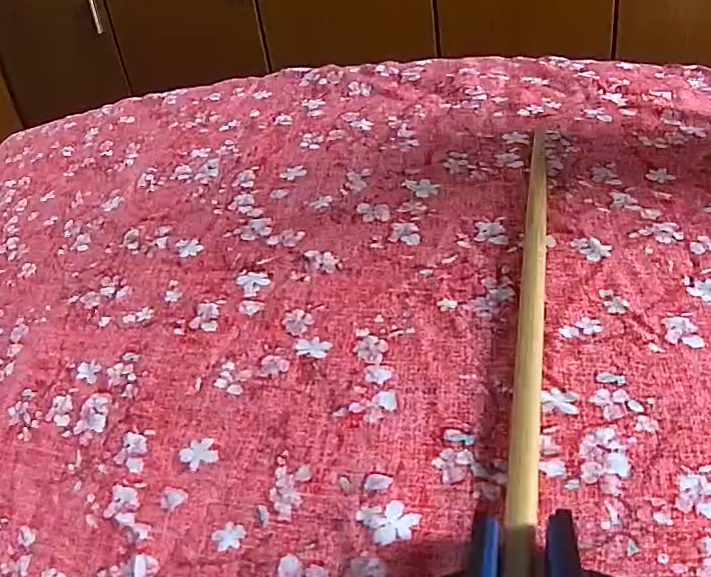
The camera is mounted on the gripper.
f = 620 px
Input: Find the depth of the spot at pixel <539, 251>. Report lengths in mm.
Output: Estimated at 178 millimetres.
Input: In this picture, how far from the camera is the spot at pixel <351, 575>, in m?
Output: The depth is 0.119 metres.
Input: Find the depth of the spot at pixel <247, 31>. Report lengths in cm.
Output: The spot at pixel <247, 31> sits about 126.5 centimetres away.
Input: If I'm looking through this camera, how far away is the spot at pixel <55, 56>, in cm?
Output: The camera is 134.4 centimetres from the spot at pixel <55, 56>.
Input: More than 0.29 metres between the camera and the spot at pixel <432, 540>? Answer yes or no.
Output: no
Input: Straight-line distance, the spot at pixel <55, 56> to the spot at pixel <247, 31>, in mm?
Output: roughly 528 millimetres
